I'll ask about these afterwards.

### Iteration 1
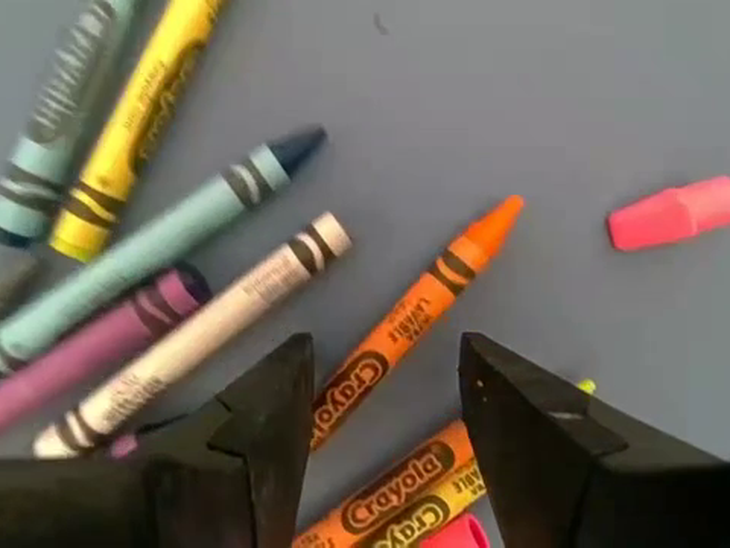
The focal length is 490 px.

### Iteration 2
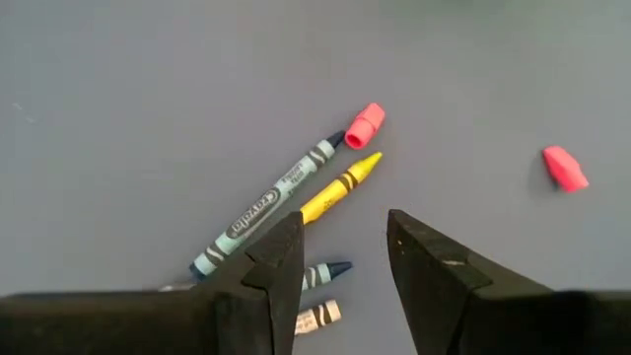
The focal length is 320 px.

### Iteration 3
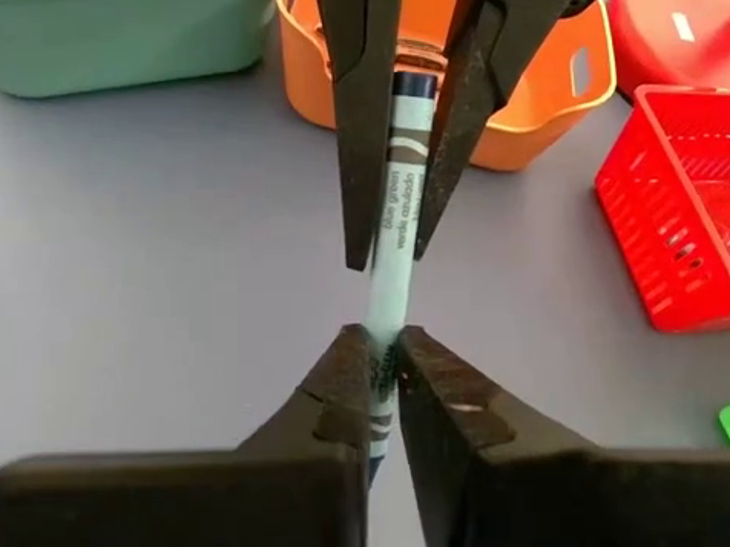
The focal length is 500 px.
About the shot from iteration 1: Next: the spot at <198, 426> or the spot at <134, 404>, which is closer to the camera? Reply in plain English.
It's the spot at <198, 426>.
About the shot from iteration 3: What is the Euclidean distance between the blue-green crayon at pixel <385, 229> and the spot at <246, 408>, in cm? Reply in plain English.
It comes to 11.5 centimetres.
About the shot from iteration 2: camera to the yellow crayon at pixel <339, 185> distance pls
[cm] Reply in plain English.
Its depth is about 14.2 centimetres.
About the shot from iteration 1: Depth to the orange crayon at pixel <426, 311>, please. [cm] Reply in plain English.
Close to 10.5 centimetres.
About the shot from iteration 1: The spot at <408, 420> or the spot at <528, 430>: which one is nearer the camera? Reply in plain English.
Going with the spot at <528, 430>.
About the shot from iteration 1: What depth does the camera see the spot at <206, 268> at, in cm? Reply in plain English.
10.4 centimetres.
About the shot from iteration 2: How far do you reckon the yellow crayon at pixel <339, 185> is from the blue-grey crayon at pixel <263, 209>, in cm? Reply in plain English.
Around 3.5 centimetres, point to point.
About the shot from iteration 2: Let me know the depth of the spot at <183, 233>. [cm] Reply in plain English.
It's 13.7 centimetres away.
